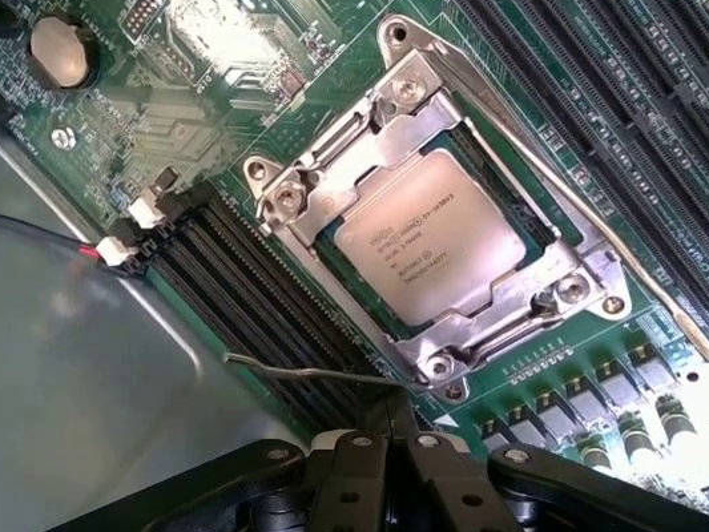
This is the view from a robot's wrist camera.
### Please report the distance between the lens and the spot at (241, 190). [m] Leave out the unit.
0.166

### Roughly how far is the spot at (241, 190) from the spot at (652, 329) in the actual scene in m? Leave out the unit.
0.129

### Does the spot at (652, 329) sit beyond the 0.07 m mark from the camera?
yes

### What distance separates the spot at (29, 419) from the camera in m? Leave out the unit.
0.136

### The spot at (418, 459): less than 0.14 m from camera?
yes

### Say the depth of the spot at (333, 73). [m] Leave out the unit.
0.144

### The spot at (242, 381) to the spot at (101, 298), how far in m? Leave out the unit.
0.058

